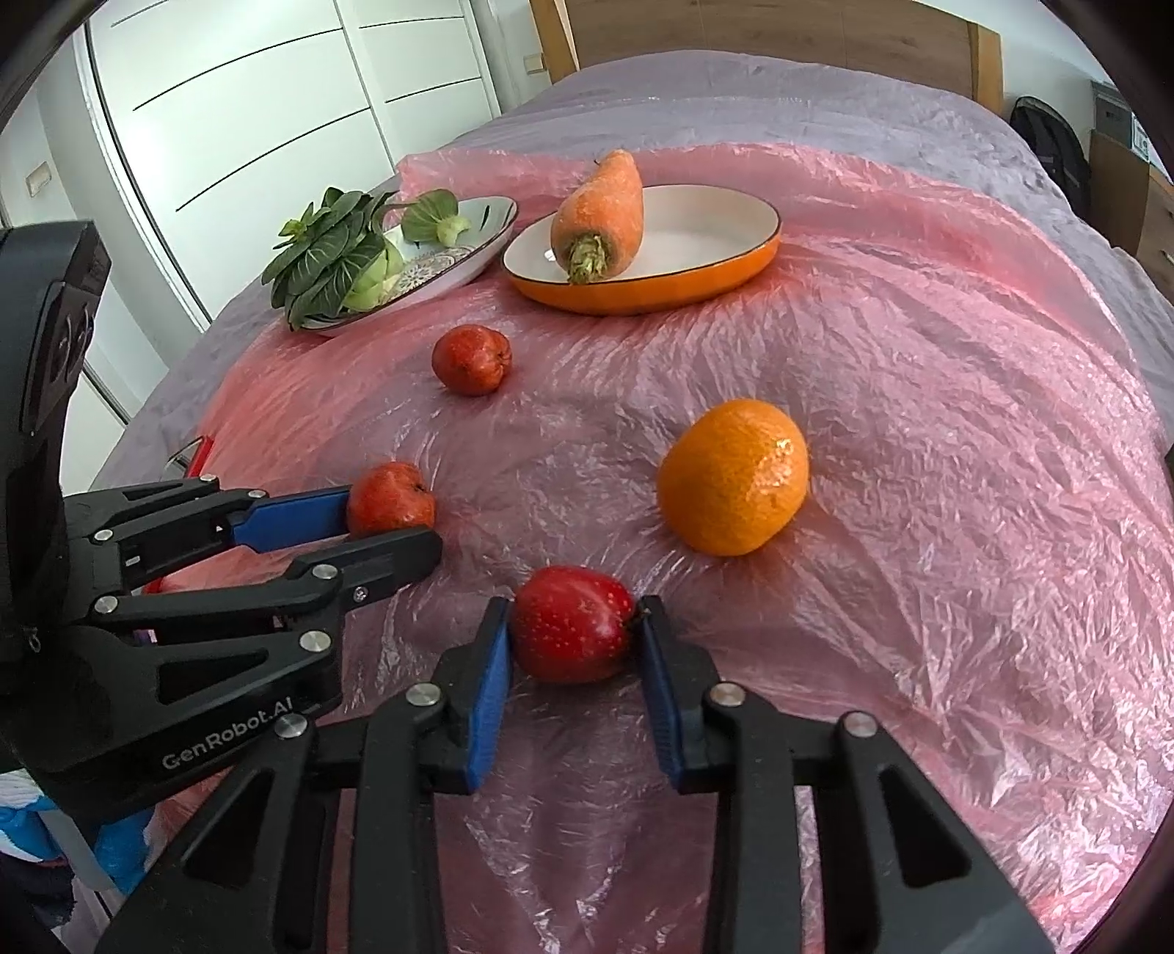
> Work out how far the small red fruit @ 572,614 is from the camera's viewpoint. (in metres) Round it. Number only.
0.10
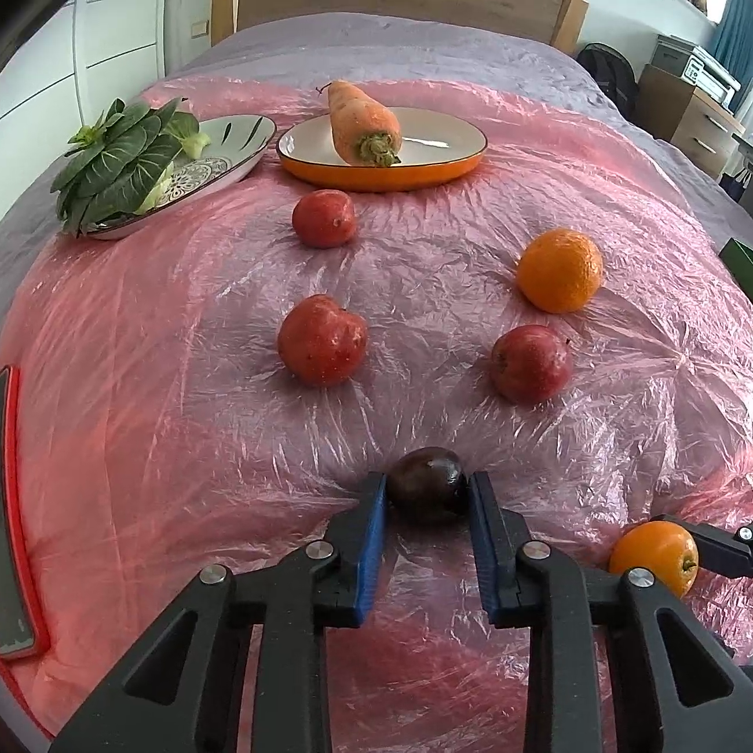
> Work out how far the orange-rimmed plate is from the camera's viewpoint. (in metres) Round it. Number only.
0.24
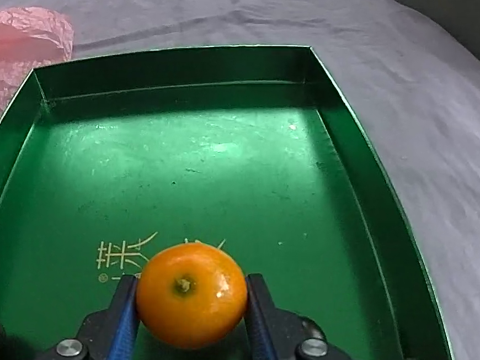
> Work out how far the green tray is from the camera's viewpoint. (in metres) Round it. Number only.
0.20
